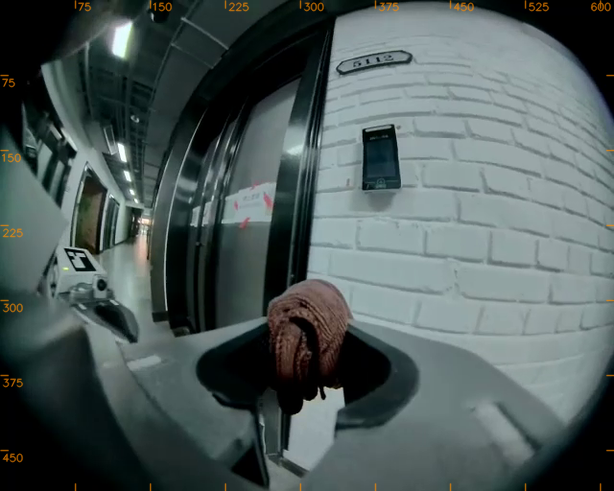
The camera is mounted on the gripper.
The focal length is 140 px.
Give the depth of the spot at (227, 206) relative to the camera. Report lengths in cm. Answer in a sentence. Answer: Measured from the camera, the spot at (227, 206) is 93.4 centimetres away.
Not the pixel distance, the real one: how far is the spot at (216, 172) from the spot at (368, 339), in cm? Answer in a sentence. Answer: The distance separating the spot at (216, 172) and the spot at (368, 339) is roughly 131.9 centimetres.
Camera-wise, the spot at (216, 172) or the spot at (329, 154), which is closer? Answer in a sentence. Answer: Looking at the spot at (216, 172) and the spot at (329, 154), the camera sits closer to the spot at (329, 154).
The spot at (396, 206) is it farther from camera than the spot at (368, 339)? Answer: yes
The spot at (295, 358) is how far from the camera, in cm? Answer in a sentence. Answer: The range from the camera to the spot at (295, 358) is 7.8 centimetres.
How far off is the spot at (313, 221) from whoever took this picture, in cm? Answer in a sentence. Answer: The picture puts the spot at (313, 221) at a depth of 33.7 centimetres.
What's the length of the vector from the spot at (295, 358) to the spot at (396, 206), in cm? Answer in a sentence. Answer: distance from the spot at (295, 358) to the spot at (396, 206) is roughly 28.3 centimetres
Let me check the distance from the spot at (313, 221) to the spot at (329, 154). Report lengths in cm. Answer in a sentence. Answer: Taking depth into account, the spot at (313, 221) and the spot at (329, 154) are 17.5 centimetres apart.
